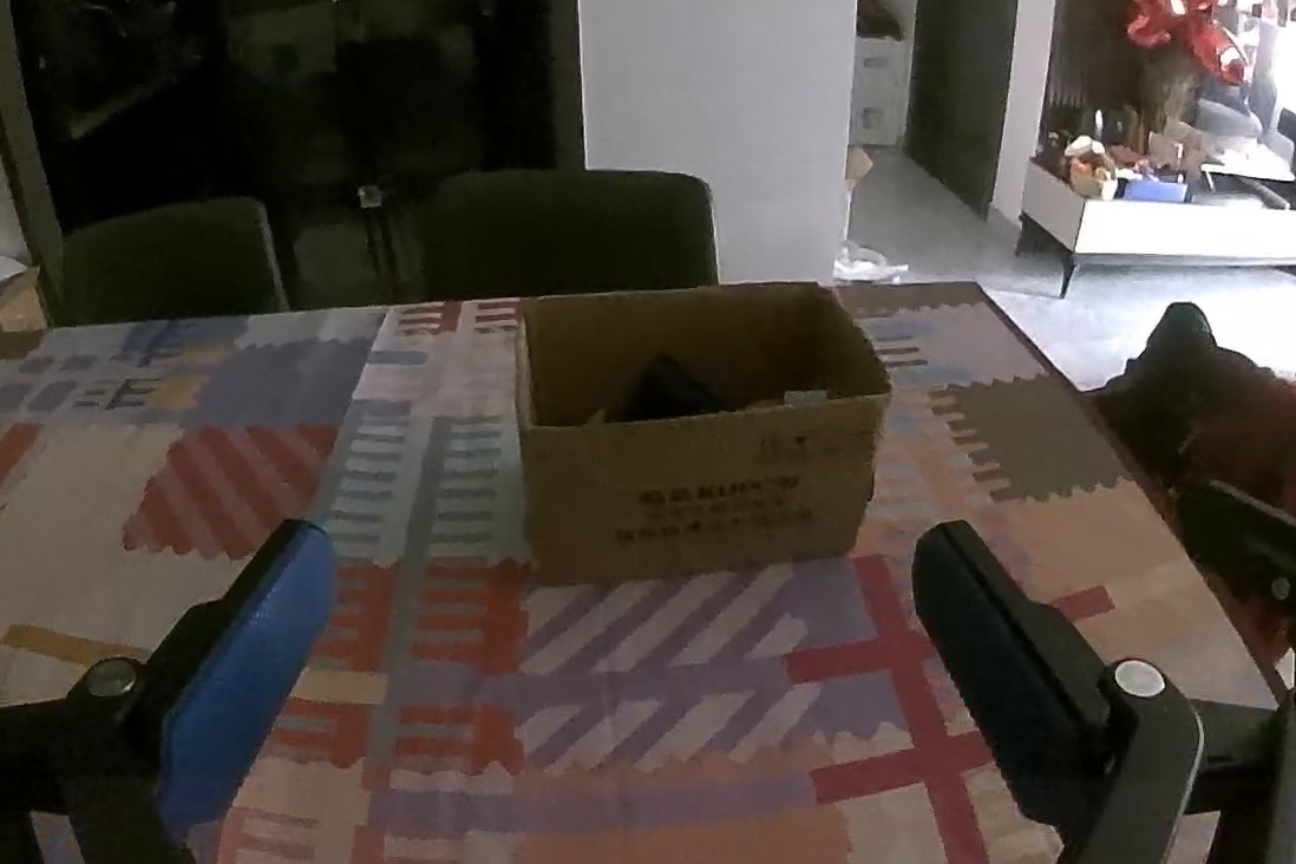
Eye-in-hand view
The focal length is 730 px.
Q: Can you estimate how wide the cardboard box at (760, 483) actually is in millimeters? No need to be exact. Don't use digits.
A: two hundred twenty-two millimetres
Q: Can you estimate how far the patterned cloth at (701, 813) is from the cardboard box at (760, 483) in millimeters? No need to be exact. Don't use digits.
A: two hundred eleven millimetres
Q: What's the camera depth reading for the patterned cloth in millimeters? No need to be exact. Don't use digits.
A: three hundred forty-three millimetres
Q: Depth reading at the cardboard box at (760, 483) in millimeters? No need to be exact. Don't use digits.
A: four hundred fifty millimetres
